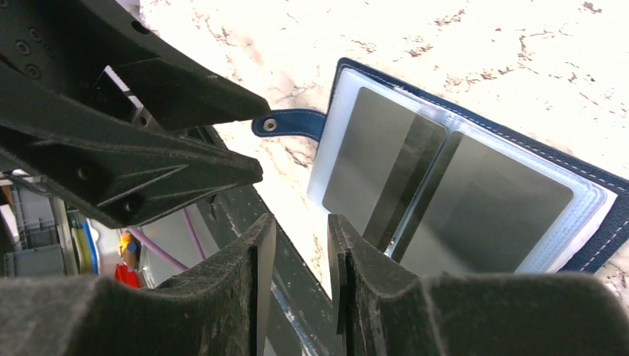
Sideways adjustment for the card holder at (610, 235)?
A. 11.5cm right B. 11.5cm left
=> A
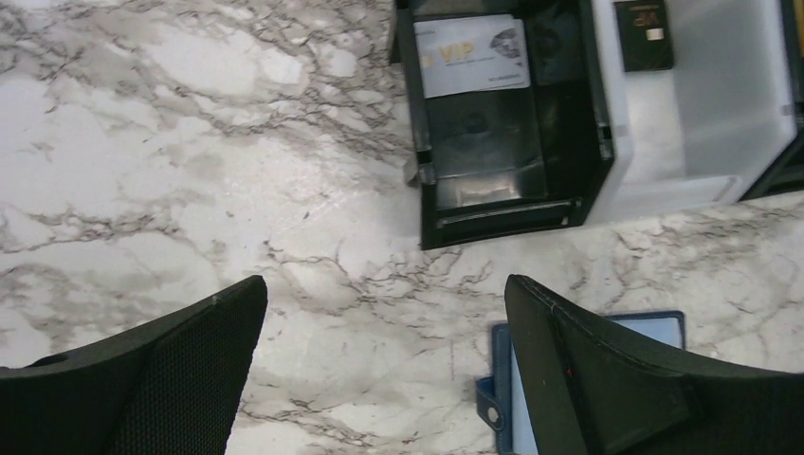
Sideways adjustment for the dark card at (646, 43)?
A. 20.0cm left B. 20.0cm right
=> B
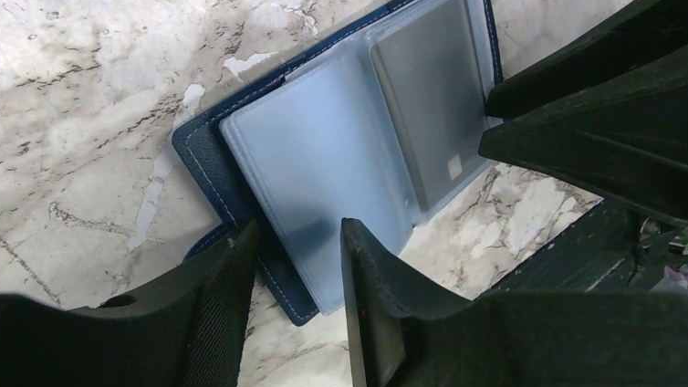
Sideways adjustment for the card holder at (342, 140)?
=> 1.7cm right.
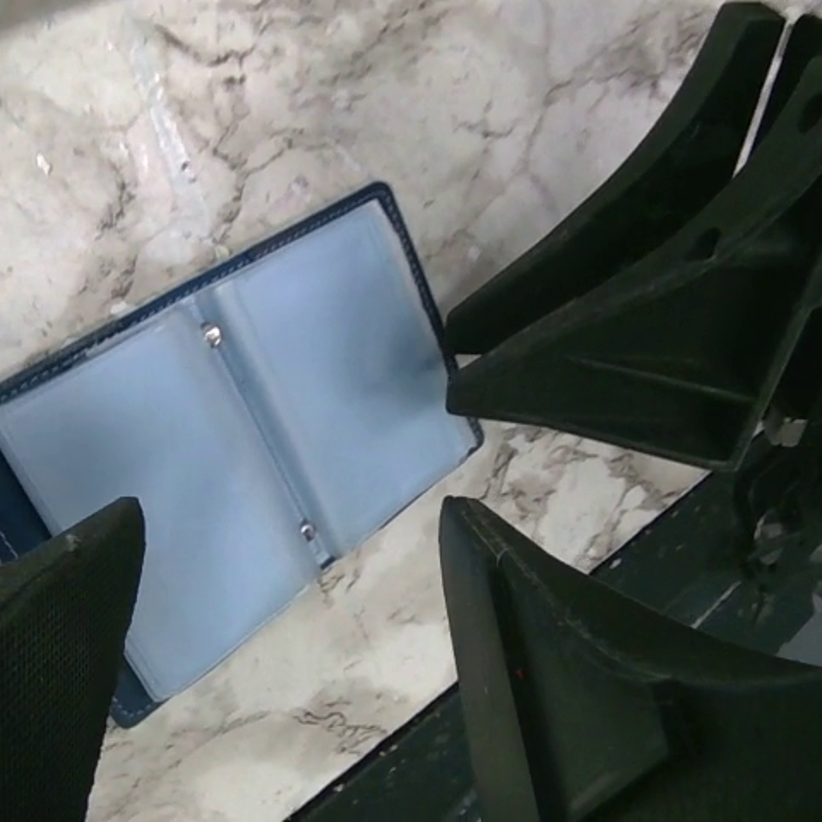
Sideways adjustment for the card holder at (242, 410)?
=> 1.7cm left.
